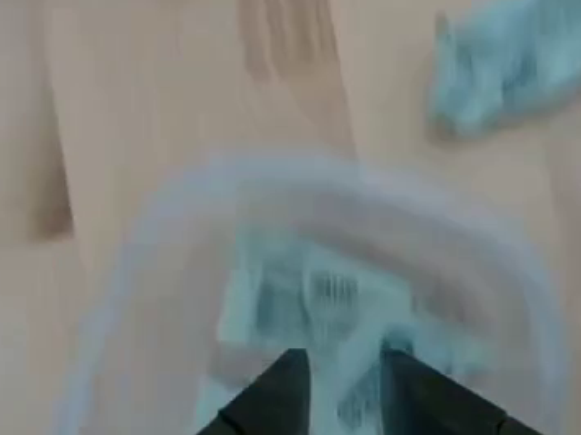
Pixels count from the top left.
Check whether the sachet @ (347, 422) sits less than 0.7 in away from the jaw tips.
No.
